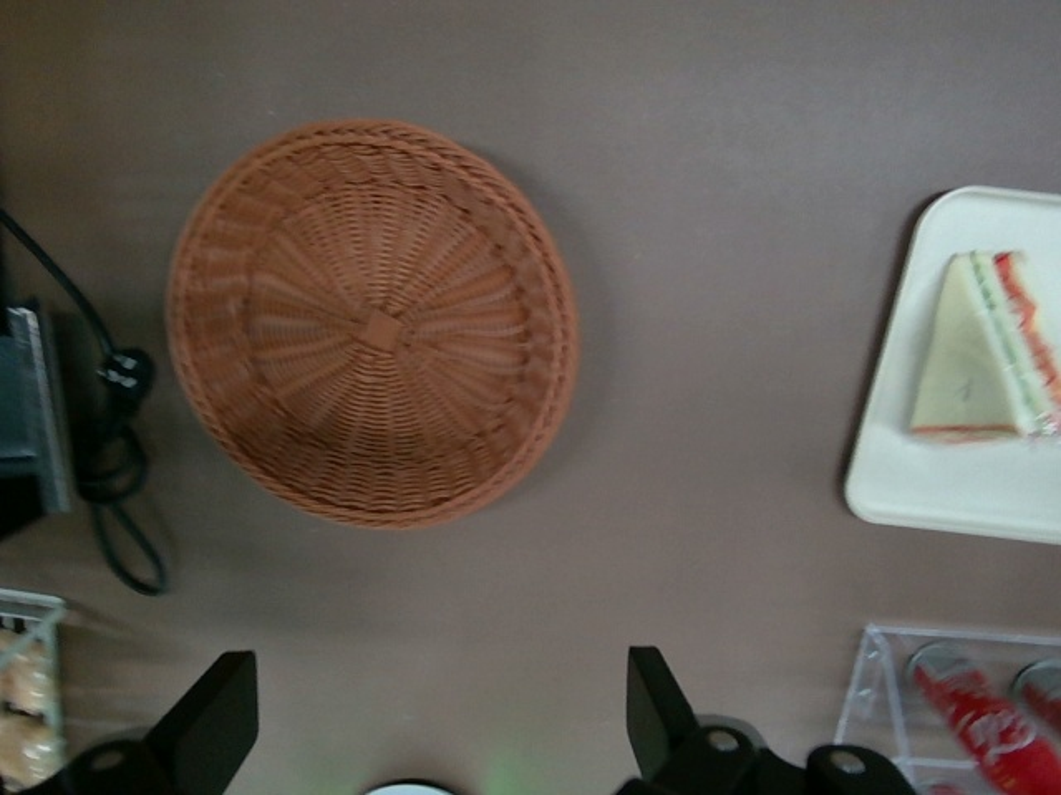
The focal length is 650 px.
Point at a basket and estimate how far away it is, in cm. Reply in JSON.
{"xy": [373, 322], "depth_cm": 48.7}
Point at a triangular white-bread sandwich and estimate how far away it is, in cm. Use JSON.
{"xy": [988, 380], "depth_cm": 43.5}
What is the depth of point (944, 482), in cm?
52.8
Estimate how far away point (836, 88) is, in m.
0.447
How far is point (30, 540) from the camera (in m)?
0.573
